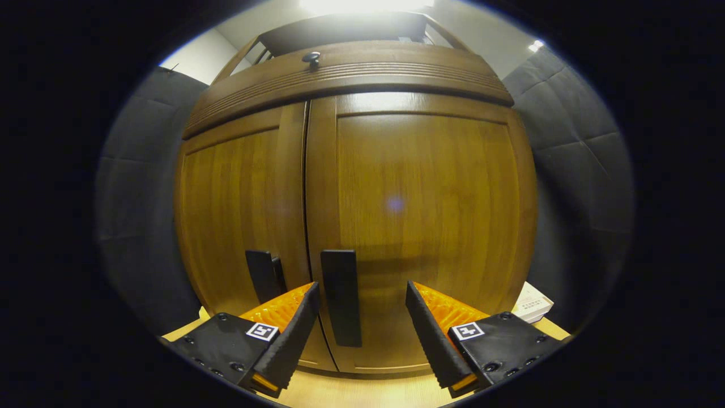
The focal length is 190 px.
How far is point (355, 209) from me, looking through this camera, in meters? The camera is 0.174 m from point (355, 209).
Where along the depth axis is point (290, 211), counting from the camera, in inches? Close to 7.0 in.
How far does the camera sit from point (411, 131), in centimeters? Maybe 16.8 cm.
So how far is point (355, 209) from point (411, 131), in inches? Roughly 4.2 in in a straight line.
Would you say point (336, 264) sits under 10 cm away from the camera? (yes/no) No
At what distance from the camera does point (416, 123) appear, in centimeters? 16.7 cm from the camera.
